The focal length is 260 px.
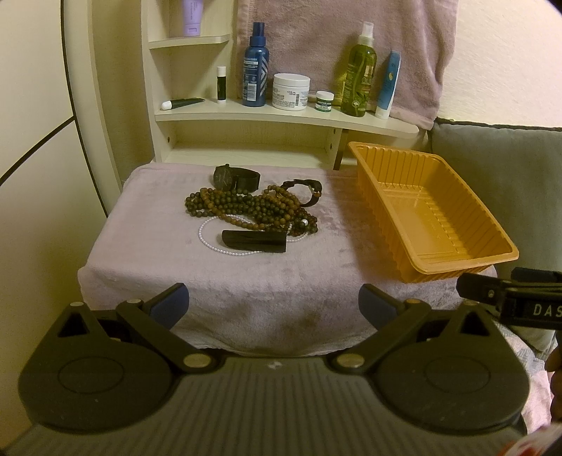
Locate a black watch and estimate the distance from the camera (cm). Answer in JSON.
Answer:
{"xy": [234, 176], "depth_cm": 37.1}

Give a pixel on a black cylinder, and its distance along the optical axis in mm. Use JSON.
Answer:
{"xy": [254, 241], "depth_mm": 299}

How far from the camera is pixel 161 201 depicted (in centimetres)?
36.0

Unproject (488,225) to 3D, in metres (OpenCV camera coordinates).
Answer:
(0.315, 0.003, 0.293)

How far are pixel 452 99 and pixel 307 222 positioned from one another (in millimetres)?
502

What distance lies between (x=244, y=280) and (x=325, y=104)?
329mm

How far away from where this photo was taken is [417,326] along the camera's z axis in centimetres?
7.2

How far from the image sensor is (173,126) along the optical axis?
0.476 metres

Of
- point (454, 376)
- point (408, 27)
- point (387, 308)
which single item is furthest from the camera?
point (408, 27)

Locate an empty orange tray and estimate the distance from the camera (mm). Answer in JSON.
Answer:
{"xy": [438, 255], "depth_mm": 325}

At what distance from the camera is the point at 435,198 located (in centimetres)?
42.0

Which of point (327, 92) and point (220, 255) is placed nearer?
point (220, 255)

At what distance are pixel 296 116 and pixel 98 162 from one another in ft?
1.442

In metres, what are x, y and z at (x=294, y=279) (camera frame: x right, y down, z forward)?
(0.021, 0.061, 0.281)

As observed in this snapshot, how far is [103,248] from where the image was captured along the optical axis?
0.284m

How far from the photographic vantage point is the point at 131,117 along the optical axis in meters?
0.466

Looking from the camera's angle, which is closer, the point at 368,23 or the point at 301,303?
the point at 301,303

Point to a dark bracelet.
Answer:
(309, 189)

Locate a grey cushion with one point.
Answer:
[502, 175]

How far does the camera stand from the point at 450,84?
1.451 feet

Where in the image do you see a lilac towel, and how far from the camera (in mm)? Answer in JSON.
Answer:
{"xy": [224, 291], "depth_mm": 270}

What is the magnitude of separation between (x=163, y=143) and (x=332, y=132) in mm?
322

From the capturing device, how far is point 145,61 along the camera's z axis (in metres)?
0.316
